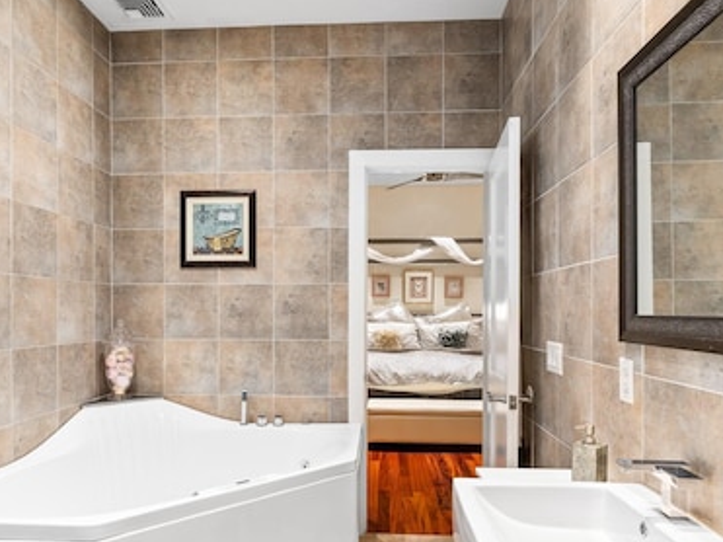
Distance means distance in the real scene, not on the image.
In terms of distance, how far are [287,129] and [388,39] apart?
0.73m

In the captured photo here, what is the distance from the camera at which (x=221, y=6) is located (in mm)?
2932

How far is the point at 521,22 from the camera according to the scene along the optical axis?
2649 mm

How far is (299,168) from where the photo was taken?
308cm

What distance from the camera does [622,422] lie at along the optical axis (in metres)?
1.49

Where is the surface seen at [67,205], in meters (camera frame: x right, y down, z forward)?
(-1.42, -0.31, 2.69)

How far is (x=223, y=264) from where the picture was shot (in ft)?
10.1

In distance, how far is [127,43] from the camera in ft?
10.4

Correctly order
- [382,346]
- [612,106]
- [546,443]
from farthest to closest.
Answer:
1. [382,346]
2. [546,443]
3. [612,106]

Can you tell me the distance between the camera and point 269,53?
312cm

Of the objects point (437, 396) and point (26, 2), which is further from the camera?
point (437, 396)

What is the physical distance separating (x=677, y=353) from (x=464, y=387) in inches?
149

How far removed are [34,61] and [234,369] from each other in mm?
1725

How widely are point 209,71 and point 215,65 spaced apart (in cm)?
5

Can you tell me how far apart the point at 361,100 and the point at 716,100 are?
2188mm

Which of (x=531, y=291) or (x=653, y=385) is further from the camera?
(x=531, y=291)

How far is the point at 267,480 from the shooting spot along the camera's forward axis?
6.64 feet

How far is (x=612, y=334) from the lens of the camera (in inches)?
62.0

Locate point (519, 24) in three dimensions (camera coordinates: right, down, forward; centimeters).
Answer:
(73, -113, 268)

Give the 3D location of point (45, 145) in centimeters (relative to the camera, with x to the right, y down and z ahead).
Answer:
(-143, -56, 253)

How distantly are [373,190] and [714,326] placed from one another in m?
5.69

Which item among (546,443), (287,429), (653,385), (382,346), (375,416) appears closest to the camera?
(653,385)

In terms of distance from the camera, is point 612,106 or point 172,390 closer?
point 612,106
